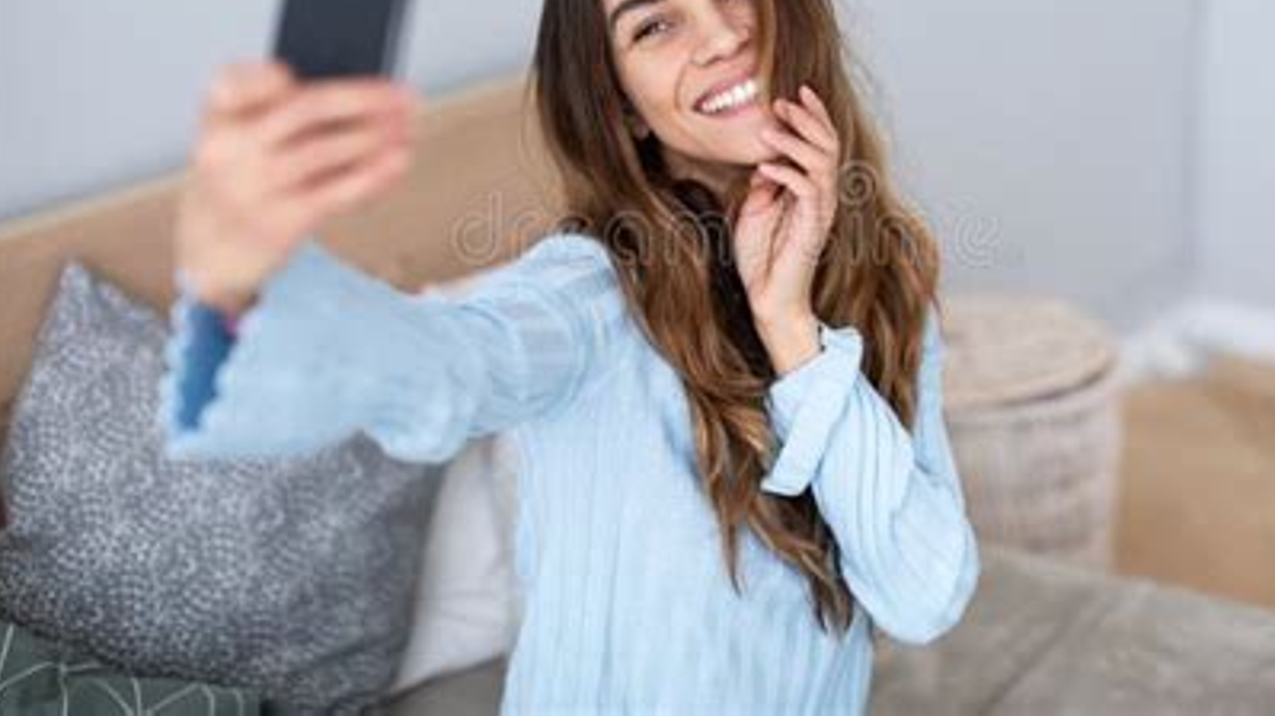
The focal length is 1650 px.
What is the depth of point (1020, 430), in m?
2.172
